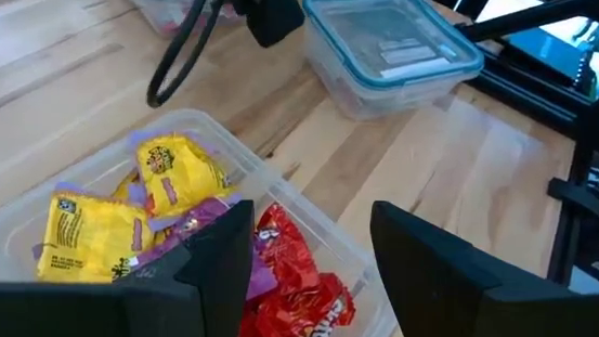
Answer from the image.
Q1. is the red candy packet located at (281, 243) over 1.4cm wide
Format: JSON
A1. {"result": true}

Q2. Sanity check: how long is the red candy packet located at (281, 243) really in cm? Round it. Format: JSON
A2. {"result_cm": 7}

